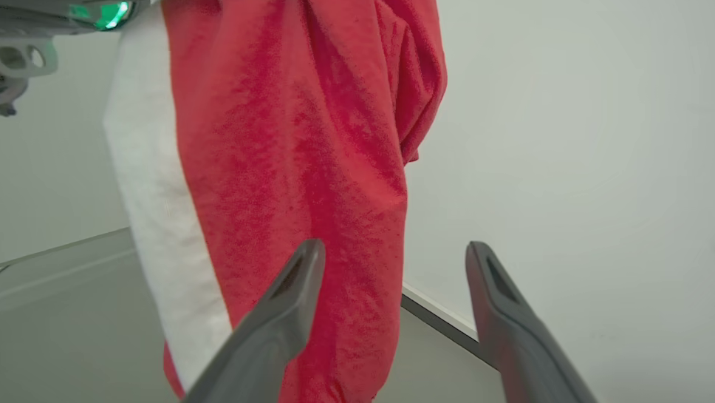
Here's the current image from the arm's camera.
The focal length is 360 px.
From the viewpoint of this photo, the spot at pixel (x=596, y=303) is 57.9 centimetres away.
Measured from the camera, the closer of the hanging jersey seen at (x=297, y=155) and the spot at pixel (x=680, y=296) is the hanging jersey seen at (x=297, y=155).
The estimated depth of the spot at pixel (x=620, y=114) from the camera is 51.0 centimetres.
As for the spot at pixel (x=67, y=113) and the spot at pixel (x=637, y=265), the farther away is the spot at pixel (x=67, y=113).
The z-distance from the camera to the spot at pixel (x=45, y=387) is 65.9 centimetres.
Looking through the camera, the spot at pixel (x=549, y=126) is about 58.7 centimetres away.
